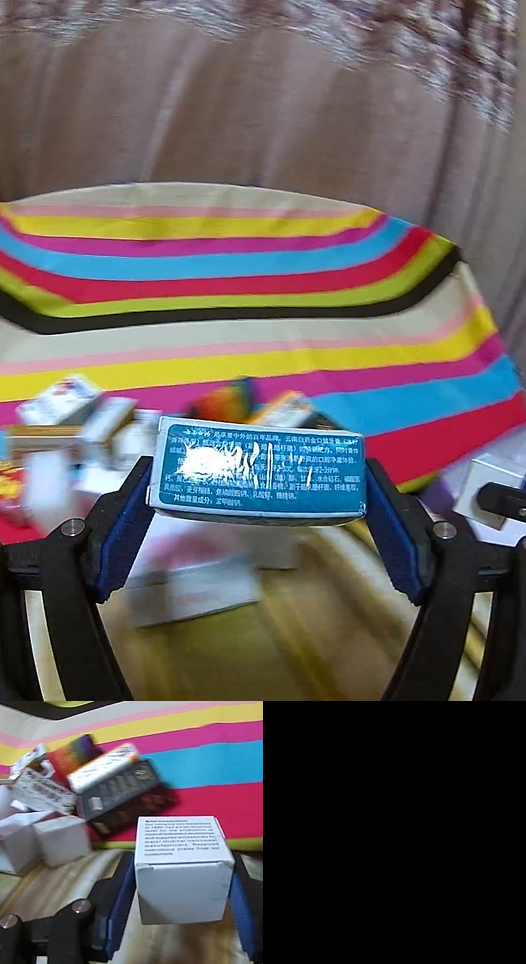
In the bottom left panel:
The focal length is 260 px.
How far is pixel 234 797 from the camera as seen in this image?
8.84 inches

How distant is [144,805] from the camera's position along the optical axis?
0.782 ft

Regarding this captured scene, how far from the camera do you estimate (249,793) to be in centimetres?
21.9

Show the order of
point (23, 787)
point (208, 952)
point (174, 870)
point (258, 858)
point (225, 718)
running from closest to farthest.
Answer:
point (174, 870), point (208, 952), point (258, 858), point (23, 787), point (225, 718)

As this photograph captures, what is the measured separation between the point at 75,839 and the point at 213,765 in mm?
161

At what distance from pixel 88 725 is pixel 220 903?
40.9 centimetres

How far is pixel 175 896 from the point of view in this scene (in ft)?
0.349

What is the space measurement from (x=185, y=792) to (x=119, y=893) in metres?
0.183

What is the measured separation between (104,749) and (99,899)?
308 millimetres

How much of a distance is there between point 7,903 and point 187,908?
6.23 inches

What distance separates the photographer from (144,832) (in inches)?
4.65

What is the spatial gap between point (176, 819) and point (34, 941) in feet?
0.288

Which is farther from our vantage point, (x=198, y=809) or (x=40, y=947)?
(x=198, y=809)

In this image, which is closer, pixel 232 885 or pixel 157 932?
pixel 232 885

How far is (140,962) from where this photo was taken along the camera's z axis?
0.436 ft

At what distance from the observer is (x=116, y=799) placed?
0.755 ft

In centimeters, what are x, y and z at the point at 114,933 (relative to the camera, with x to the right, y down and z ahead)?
(-0.6, 3.3, 7.9)

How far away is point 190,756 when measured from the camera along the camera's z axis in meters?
0.279

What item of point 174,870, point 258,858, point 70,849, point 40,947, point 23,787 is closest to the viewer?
point 40,947

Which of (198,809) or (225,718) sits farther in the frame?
(225,718)

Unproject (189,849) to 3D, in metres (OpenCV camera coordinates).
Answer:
(0.024, 0.007, 0.106)

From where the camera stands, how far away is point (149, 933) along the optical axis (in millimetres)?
148

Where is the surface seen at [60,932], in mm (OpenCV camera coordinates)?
(-23, 31, 72)
